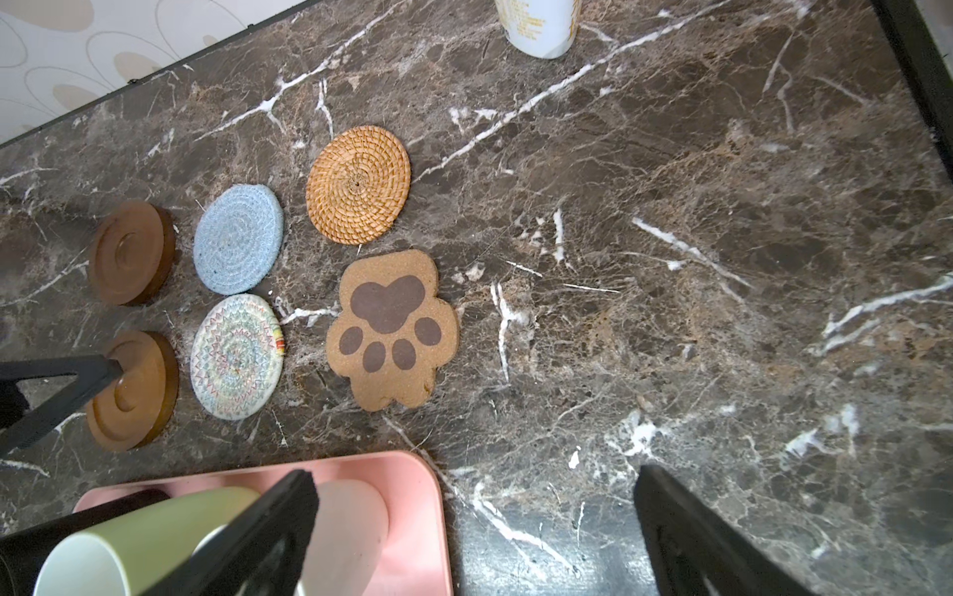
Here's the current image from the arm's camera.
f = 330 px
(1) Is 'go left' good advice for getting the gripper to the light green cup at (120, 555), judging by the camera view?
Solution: yes
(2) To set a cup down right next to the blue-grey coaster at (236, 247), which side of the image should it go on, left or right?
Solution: left
